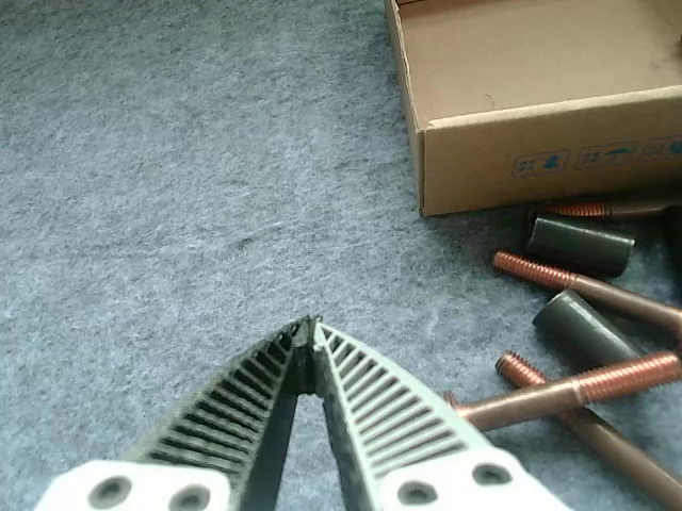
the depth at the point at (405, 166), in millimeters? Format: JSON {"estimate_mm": 223}
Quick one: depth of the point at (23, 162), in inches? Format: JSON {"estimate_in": 10.9}
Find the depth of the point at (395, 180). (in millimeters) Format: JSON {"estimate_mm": 220}
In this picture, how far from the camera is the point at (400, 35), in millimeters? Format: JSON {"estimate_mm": 191}
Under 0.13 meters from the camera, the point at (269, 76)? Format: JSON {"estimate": false}
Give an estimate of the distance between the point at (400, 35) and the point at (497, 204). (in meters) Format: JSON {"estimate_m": 0.078}
